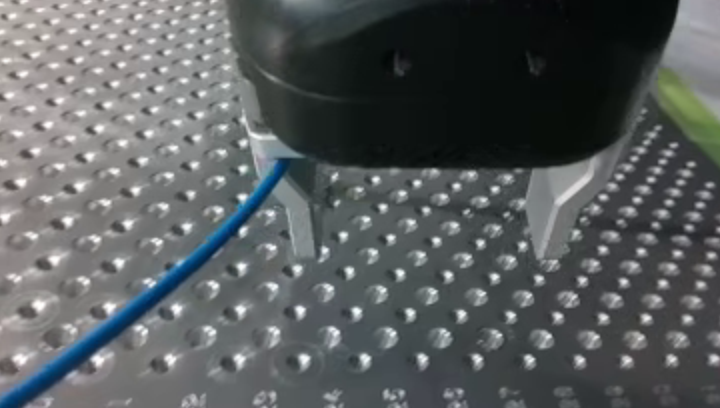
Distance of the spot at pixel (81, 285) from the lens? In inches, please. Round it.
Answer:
Looks like 8 inches.
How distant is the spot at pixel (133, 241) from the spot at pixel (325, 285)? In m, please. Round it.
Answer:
Best guess: 0.07 metres.
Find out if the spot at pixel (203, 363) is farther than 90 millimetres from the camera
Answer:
Yep
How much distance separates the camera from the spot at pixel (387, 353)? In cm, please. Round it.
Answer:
Around 20 centimetres.
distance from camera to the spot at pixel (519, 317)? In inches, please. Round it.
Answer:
9 inches from the camera.
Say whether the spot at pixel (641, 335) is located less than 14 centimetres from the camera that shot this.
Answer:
Nope
